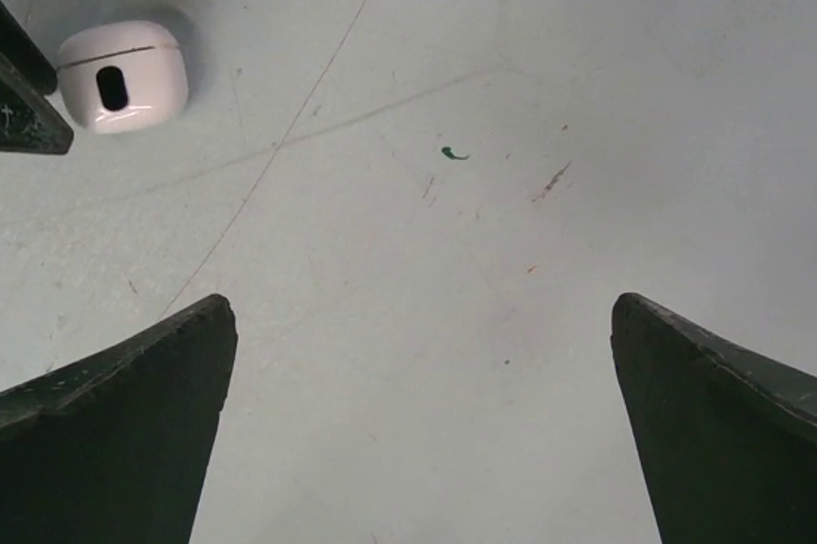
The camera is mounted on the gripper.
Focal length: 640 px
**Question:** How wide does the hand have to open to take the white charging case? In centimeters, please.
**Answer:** It measures about 5.3 centimetres.

